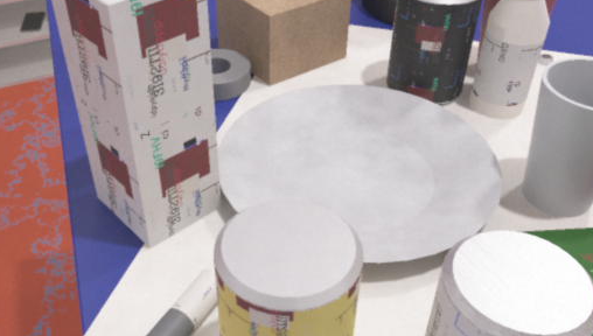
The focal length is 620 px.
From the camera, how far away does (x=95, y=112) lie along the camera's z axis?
1.354 feet

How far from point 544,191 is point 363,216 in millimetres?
137

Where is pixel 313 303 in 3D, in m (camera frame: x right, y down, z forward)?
(0.007, 0.061, 0.282)

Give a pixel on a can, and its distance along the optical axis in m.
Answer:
(287,308), 0.280 m

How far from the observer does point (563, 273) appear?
0.281 m

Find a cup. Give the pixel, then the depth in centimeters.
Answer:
(580, 132), 43.2 centimeters

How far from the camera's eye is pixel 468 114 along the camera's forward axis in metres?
0.594

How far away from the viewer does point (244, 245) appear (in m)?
0.304

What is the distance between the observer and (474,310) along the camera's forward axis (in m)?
0.264

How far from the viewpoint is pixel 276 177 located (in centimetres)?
50.9

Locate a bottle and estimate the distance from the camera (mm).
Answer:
(511, 47), 543 mm

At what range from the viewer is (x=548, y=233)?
1.417ft

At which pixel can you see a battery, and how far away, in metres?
[179, 322], 0.376 metres

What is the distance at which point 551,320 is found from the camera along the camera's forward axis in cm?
26.1

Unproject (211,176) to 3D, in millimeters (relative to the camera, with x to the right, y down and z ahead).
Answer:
(-63, 6, 460)

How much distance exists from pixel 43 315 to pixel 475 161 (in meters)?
1.268
